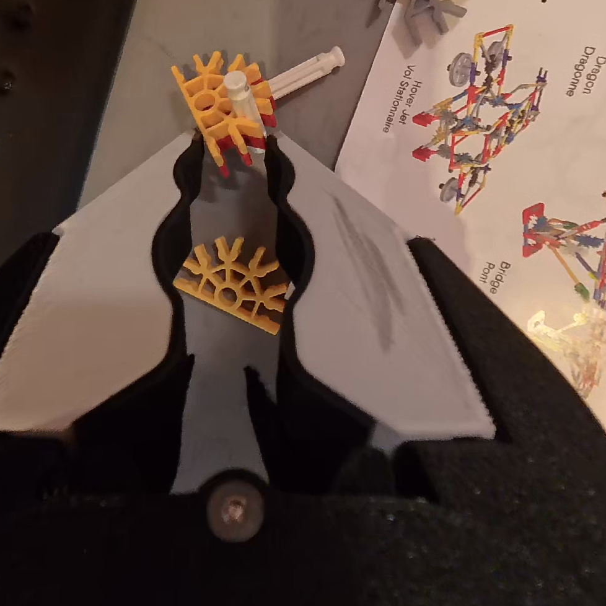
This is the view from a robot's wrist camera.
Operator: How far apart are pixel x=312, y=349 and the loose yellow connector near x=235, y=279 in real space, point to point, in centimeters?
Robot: 9.1 centimeters
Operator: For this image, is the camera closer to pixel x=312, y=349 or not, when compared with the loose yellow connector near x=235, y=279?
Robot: yes
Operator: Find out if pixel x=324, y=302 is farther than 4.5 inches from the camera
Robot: no
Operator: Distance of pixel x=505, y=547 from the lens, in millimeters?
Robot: 59 millimeters
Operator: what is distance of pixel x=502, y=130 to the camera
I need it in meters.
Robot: 0.143 meters
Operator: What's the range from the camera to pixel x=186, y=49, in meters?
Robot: 0.148 meters
